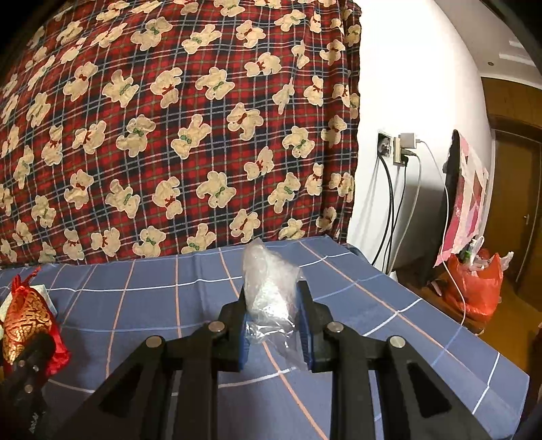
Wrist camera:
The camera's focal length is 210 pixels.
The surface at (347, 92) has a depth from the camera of 38.7 cm.
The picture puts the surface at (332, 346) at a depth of 6.7 cm.
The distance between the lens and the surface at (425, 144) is 60.2 cm.
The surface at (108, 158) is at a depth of 26.8 cm.
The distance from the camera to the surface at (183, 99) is 29.6 cm.
